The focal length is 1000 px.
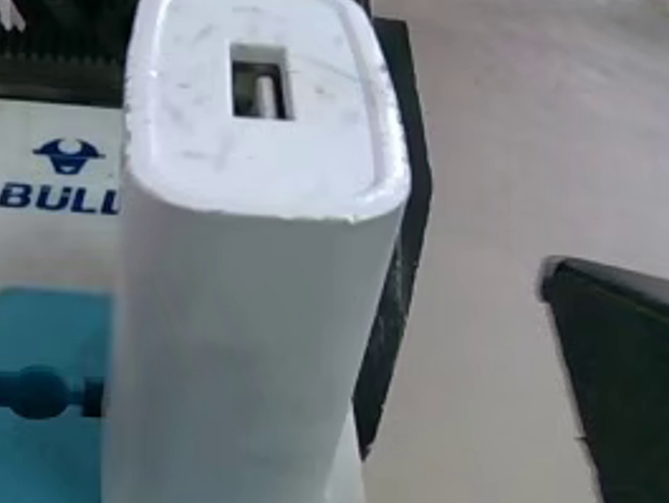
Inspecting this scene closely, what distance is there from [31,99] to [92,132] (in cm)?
1.7

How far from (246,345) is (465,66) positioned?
185mm

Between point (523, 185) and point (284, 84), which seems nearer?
point (284, 84)

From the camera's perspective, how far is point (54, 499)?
0.362 ft

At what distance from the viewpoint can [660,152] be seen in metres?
0.25

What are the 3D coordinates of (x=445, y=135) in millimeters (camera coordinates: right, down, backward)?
(25, -27, -239)

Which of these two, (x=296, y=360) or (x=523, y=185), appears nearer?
(x=296, y=360)

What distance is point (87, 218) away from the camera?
14.3cm

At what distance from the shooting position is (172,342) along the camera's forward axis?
9.1cm

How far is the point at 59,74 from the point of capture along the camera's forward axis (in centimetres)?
16.8

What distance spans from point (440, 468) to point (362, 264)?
0.08 m

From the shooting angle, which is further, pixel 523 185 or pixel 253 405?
pixel 523 185

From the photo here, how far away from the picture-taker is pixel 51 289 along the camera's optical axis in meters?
0.13

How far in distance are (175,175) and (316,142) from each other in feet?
0.05

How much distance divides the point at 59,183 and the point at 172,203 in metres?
0.07

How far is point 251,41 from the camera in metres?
0.10

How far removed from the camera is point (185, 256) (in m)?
0.09

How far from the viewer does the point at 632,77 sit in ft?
0.90

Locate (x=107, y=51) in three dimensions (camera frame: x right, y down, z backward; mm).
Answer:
(-40, -35, -172)

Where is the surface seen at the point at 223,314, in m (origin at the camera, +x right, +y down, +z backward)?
(-0.010, 0.006, -0.090)

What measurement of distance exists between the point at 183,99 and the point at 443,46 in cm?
18.7
